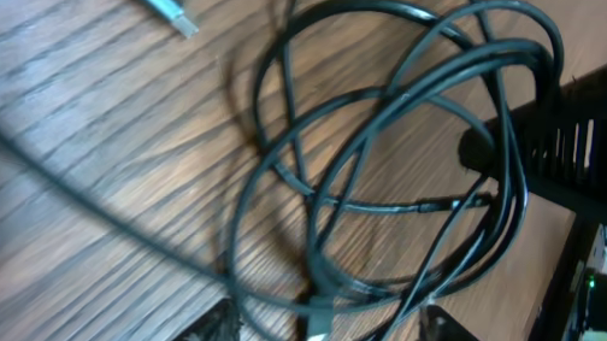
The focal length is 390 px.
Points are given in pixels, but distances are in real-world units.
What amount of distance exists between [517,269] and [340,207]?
0.256m

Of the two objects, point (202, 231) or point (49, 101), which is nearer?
point (49, 101)

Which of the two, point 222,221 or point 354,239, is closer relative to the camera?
point 222,221

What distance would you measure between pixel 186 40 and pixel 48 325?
0.310 feet

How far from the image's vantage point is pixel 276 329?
16.4 centimetres

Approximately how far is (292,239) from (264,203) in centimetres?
2.2

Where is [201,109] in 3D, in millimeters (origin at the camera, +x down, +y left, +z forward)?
(-21, 35, 139)

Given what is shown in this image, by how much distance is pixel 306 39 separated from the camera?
168mm

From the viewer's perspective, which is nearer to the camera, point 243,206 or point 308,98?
point 243,206

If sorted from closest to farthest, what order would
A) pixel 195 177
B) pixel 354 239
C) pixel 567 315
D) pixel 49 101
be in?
pixel 49 101
pixel 195 177
pixel 354 239
pixel 567 315

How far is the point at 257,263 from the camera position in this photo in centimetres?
15.6

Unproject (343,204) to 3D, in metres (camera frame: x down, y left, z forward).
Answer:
(0.015, -0.019, 0.177)

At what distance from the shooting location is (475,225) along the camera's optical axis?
0.919 feet

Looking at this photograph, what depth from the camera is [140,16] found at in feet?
0.410

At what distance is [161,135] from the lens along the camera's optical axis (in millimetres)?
130

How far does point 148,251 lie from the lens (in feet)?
0.423

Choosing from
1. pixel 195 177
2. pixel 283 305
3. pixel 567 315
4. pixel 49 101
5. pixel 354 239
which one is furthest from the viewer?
pixel 567 315

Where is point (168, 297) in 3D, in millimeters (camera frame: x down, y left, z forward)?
(42, 45, 133)

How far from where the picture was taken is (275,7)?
6.19 inches

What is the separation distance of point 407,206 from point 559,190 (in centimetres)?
7.9

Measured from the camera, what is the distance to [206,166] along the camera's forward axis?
141mm

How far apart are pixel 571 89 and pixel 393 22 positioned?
9.4cm

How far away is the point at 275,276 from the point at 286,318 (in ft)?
0.067
